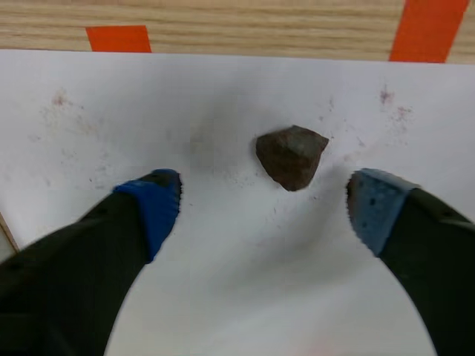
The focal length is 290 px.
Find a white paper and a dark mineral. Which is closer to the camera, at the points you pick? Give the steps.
White paper: at (223, 297), depth ≈ 16.8 cm
Dark mineral: at (291, 157), depth ≈ 10.1 cm
Compare the depths: 10.1 < 16.8
Closer: dark mineral
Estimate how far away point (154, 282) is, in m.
0.161
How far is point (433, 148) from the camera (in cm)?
11.8
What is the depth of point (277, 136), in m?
0.106
